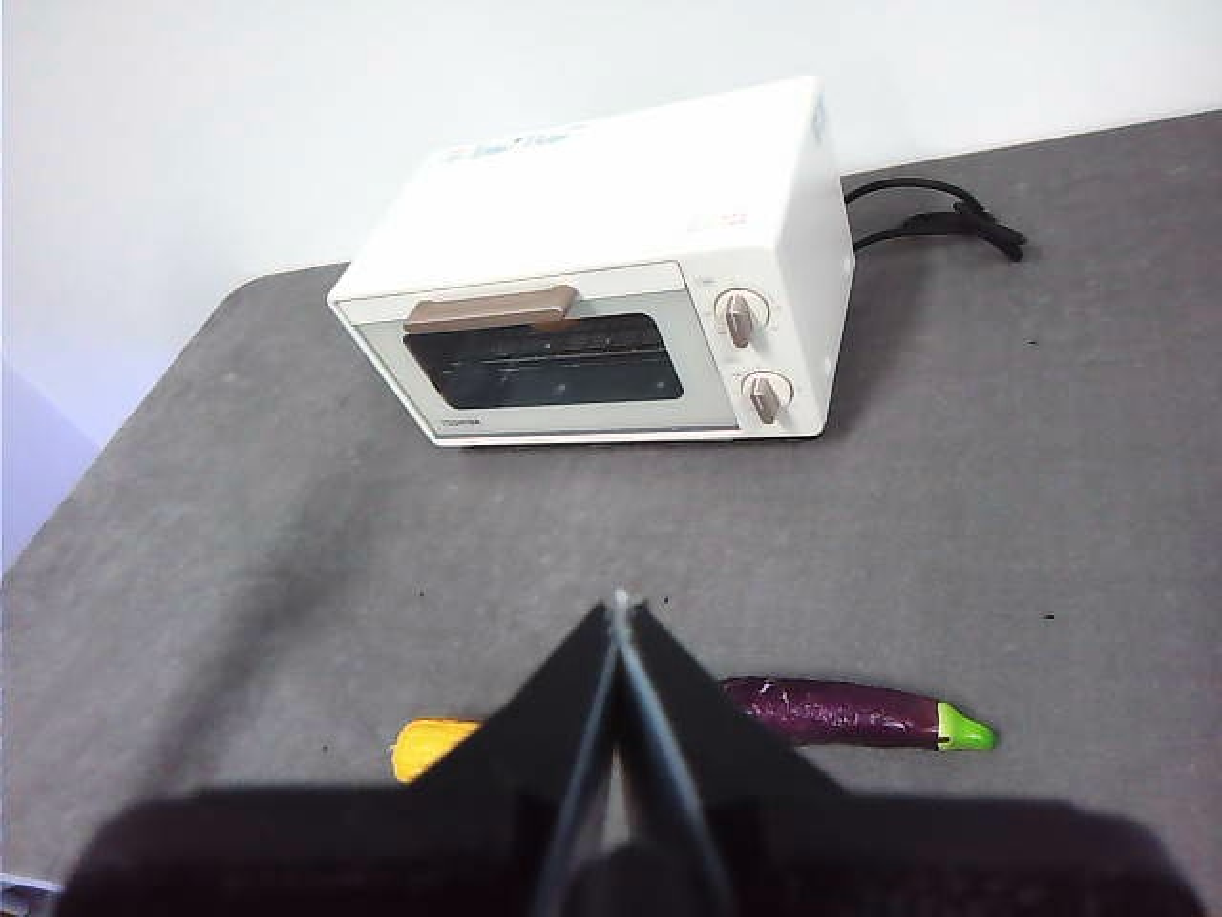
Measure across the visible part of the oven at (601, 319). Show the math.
True size ≈ 26.3 cm
Edges: (560, 128), (627, 441)
Apparent size = √((627 - 560)² + (441 - 128)²) = 320 px
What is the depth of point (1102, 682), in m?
0.486
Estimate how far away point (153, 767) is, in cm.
67.2
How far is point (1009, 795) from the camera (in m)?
0.464
